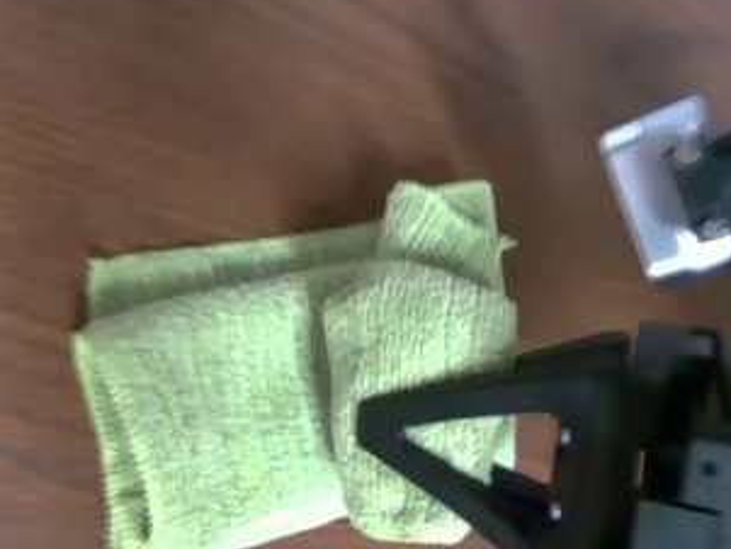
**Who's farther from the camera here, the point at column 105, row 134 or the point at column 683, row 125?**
the point at column 105, row 134

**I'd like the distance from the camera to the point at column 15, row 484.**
24.9 cm

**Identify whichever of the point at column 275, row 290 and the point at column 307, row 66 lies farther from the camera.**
the point at column 307, row 66

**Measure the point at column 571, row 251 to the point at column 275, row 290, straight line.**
18.1 cm

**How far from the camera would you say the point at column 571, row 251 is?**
40.8 cm

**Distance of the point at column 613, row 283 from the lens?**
42.1 cm

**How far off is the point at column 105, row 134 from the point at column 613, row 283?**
26.5 cm

